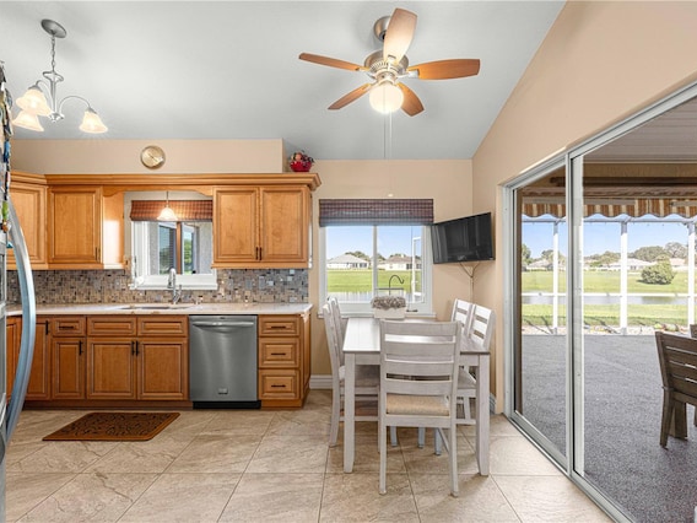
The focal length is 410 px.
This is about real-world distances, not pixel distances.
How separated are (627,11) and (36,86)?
138 inches

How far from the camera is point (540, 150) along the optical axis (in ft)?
9.31

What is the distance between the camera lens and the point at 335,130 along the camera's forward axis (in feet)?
13.0

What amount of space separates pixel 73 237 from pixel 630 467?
4815 mm

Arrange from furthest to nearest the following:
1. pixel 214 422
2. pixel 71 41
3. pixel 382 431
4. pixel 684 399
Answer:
pixel 214 422 → pixel 71 41 → pixel 382 431 → pixel 684 399

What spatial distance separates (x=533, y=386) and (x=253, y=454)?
228 cm

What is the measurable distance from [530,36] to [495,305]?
2.15 meters

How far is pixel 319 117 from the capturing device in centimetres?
378

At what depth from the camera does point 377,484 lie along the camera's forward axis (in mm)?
2470

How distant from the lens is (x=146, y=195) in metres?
4.42

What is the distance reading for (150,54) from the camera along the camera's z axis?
9.89 ft

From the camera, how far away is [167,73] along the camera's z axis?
3215 millimetres

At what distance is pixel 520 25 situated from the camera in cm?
272

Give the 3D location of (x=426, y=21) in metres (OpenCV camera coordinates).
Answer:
(0.52, -1.59, 2.69)

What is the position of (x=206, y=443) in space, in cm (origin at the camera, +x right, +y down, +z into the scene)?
(-106, 136, 304)

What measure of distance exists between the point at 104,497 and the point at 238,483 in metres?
0.75

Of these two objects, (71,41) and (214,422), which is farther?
(214,422)

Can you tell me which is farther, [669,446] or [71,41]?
[71,41]

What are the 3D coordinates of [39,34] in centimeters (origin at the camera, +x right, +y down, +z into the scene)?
(-218, -160, 287)

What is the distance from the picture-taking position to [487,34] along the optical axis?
2.81 metres

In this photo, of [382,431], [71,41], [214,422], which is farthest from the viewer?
[214,422]

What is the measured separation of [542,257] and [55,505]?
3561 mm

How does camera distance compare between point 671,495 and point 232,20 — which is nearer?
point 671,495
